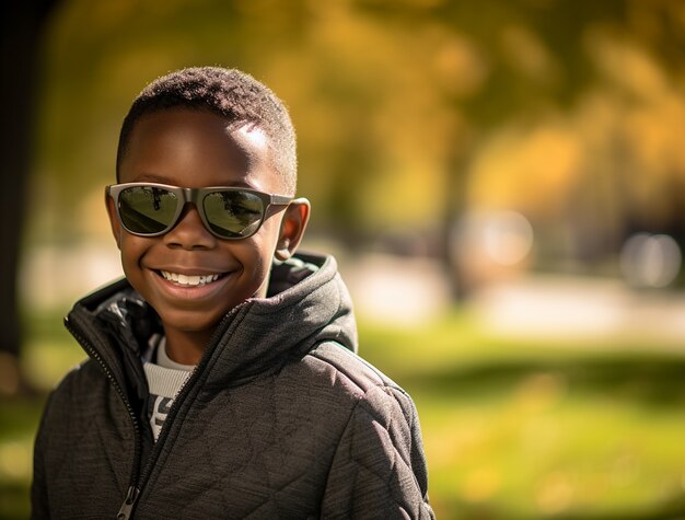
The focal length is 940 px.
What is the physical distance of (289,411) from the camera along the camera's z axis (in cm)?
224

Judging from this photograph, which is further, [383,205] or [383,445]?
[383,205]

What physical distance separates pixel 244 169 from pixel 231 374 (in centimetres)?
50

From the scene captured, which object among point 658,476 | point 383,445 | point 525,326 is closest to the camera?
point 383,445

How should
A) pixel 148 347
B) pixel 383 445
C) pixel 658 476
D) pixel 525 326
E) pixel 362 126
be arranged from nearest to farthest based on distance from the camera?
pixel 383 445 → pixel 148 347 → pixel 658 476 → pixel 362 126 → pixel 525 326

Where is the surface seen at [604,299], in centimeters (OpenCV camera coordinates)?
(539, 81, 1936)

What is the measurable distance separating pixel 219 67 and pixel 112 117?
10.9 meters

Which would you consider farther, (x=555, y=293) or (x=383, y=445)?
(x=555, y=293)

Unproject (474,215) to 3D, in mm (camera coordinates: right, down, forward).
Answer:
(3505, -1192, 25031)

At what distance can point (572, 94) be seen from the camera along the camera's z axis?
794 cm

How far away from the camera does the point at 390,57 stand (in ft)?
31.9

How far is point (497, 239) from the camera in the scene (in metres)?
22.5

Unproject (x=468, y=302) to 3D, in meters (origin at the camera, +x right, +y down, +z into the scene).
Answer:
(2.29, 0.77, 17.09)

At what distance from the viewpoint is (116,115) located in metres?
12.9

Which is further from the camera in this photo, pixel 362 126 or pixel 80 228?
pixel 80 228

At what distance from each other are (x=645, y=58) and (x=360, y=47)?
11.2ft

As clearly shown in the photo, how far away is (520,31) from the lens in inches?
299

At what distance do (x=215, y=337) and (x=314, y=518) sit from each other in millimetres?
490

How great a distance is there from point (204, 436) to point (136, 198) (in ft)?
1.99

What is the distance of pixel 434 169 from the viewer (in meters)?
15.9

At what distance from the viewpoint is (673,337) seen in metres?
13.4

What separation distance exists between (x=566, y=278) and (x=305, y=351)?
23450 mm

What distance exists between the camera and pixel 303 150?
13.1 m
